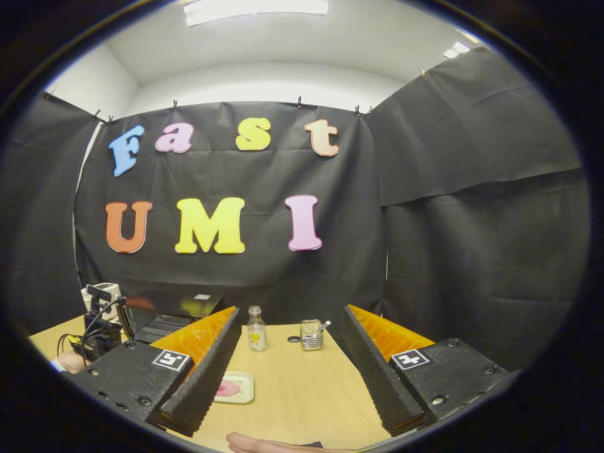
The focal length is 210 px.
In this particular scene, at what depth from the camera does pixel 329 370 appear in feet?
1.422

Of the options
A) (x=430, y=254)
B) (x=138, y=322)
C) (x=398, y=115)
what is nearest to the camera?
(x=138, y=322)

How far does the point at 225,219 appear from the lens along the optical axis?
91.7 centimetres

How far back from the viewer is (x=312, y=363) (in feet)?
1.576

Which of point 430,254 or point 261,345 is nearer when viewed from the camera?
point 261,345

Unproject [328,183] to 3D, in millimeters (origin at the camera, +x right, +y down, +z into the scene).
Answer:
(137, -252, 1021)

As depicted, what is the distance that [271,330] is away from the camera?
721mm

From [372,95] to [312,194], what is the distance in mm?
1333

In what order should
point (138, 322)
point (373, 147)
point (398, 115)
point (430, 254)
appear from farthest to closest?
1. point (373, 147)
2. point (398, 115)
3. point (430, 254)
4. point (138, 322)

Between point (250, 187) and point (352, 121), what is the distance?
0.811m

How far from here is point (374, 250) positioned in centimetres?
101.5

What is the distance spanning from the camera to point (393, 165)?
37.02 inches

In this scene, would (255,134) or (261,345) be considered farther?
(255,134)

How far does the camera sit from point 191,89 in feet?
3.631

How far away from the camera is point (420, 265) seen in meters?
0.763

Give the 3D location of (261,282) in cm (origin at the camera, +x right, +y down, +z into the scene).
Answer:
(-18.8, 29.6, 90.1)

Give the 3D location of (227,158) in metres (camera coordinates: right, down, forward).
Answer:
(-0.373, -0.393, 0.927)

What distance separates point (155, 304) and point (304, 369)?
50.7 cm

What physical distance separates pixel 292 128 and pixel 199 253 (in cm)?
90.5

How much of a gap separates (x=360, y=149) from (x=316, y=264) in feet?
2.589

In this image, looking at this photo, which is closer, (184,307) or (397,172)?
(184,307)

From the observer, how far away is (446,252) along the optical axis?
0.632 metres

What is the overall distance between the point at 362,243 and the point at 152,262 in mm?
1076
